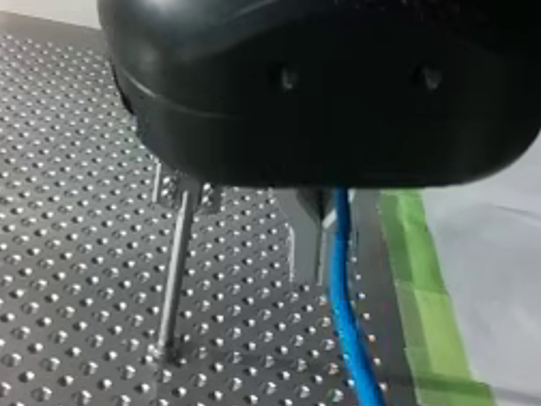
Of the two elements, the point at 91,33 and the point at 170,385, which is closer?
the point at 170,385

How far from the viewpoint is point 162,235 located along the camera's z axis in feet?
1.53

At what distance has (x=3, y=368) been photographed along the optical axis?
0.34 m

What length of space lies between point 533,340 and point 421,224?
0.13m

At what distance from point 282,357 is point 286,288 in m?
0.06

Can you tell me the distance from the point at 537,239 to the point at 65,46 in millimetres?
502

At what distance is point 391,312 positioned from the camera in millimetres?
446

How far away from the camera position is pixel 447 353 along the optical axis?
424 millimetres

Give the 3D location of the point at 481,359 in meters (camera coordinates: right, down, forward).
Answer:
(0.140, 0.104, 0.427)

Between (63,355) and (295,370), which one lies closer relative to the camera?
(63,355)

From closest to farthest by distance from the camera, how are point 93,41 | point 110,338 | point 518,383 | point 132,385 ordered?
point 132,385 < point 110,338 < point 518,383 < point 93,41

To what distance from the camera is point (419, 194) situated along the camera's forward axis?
588mm

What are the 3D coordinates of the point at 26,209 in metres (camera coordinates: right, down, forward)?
(-0.169, 0.005, 0.453)

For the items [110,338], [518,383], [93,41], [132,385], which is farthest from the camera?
[93,41]

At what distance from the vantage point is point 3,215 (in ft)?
1.45

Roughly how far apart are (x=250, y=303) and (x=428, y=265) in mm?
155

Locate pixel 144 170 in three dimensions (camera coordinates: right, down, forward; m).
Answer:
(-0.101, -0.026, 0.527)

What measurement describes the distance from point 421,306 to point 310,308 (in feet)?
0.28

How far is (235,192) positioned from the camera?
52.7cm

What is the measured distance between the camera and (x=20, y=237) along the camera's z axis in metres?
0.43

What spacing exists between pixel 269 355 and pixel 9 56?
0.42 metres

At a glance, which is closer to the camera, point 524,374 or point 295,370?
point 295,370

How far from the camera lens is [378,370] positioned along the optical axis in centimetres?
39.7
